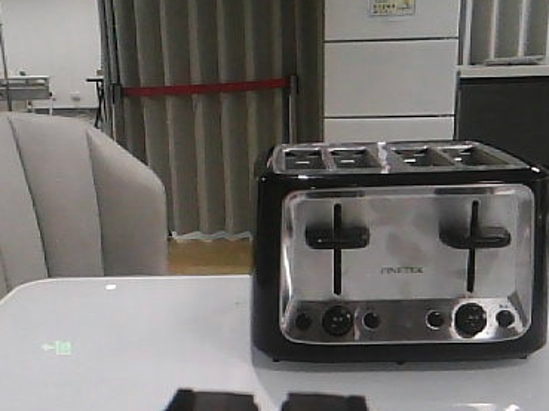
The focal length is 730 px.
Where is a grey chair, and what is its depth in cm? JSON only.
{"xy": [46, 208], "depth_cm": 162.0}
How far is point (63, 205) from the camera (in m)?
1.63
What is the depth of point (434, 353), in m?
0.64
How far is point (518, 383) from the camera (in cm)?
61.8
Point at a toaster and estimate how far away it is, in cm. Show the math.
Position in the image: (404, 250)
Edge pixels: (254, 251), (548, 251)
Size in the image = 548 - 254 = 294 px
Physical size ≈ 25.1 cm
Depth = focal length × physical size / size in the image = 730 × 25.1 / 294 = 62.3 cm
